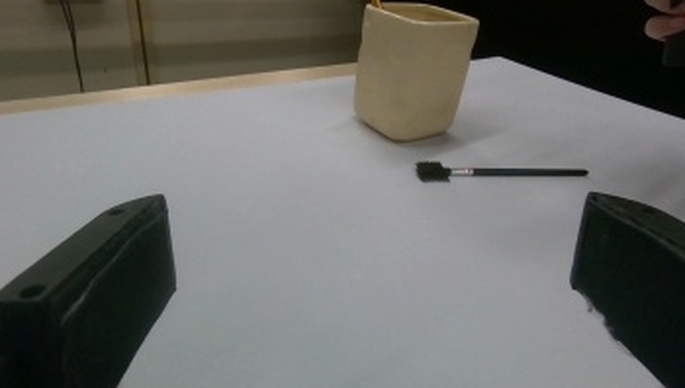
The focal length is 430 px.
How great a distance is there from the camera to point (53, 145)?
32.8 centimetres

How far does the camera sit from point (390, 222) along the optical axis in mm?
295

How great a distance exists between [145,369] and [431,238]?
0.183 metres

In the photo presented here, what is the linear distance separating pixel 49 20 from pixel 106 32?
155mm

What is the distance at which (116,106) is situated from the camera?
39.9 centimetres

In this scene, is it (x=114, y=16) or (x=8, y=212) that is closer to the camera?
(x=8, y=212)

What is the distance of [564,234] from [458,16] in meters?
0.213

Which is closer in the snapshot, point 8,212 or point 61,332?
point 61,332

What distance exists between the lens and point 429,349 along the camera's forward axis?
21.1 cm

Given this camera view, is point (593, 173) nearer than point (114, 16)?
Yes

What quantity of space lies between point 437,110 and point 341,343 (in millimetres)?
254

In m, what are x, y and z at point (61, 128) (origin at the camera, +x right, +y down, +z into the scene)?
(-0.240, -0.056, 0.352)

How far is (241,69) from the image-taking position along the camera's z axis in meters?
1.654

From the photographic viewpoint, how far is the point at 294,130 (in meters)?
0.401

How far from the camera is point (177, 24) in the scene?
1.431 meters

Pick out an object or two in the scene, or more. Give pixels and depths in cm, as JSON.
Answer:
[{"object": "thin black brush", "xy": [500, 173], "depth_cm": 36.8}, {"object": "cream square cup", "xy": [411, 71], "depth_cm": 35.8}]

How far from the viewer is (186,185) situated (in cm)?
30.6

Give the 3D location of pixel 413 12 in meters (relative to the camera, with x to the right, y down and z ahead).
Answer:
(0.070, -0.178, 0.415)
